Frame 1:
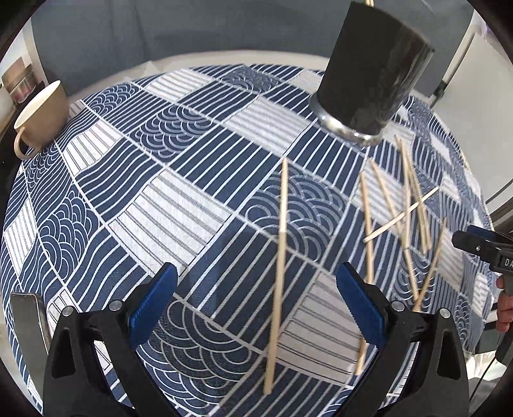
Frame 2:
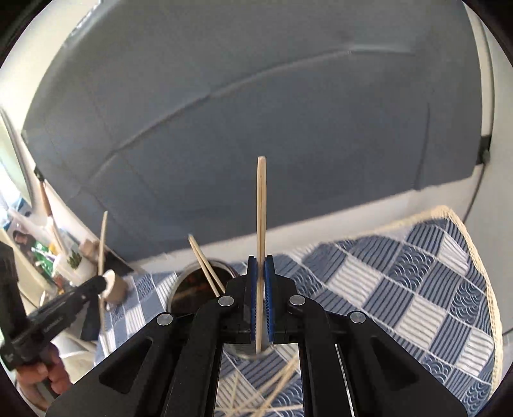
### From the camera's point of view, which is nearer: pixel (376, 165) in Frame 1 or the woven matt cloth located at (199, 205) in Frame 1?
woven matt cloth located at (199, 205) in Frame 1

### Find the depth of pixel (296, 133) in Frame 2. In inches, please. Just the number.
11.0

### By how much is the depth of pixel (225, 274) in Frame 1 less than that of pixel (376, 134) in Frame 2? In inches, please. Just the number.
5.5

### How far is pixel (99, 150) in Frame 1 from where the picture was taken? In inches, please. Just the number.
6.1

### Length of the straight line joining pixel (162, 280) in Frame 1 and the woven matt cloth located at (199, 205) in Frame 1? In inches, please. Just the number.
2.8

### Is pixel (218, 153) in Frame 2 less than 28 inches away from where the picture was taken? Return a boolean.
True

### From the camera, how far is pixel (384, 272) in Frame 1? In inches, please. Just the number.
5.5

